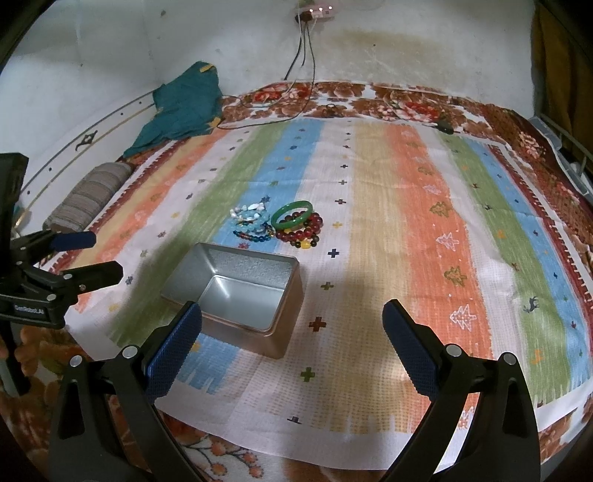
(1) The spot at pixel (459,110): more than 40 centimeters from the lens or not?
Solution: yep
